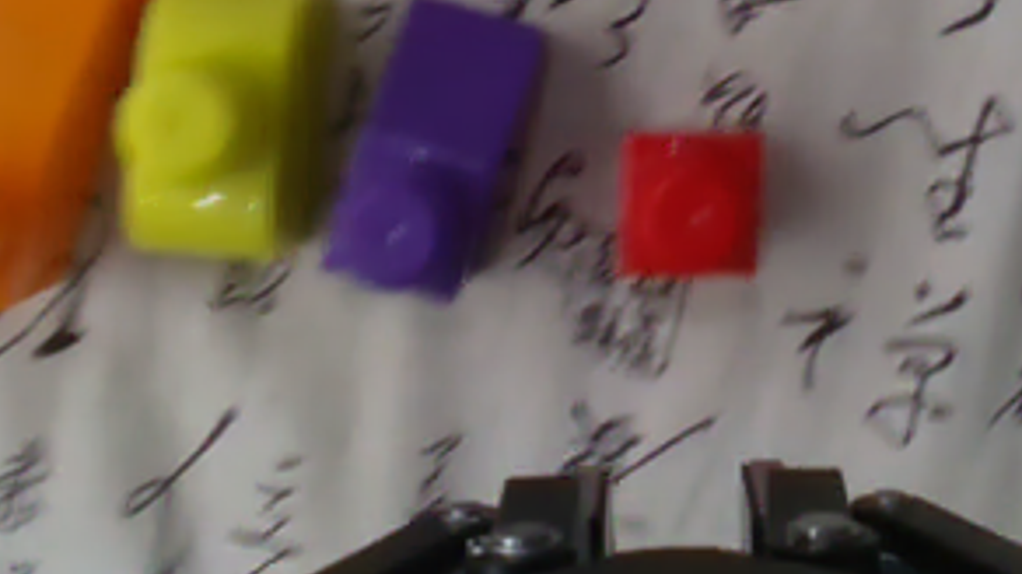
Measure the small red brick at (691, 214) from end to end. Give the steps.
Real size ~ 3.1 cm
Opposite edges: (691, 131), (691, 278)
Size in pixels = 278 - 131 = 147 px
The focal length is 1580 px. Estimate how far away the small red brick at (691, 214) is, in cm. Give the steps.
Depth = focal length * real size / size in pixels = 1580 * 3.1 / 147 = 33.3 cm
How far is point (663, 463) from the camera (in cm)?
37.8
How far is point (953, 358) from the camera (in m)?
0.380
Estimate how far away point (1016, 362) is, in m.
0.380
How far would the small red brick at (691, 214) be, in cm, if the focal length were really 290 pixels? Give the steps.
Depth = focal length * real size / size in pixels = 290 * 3.1 / 147 = 6.1 cm
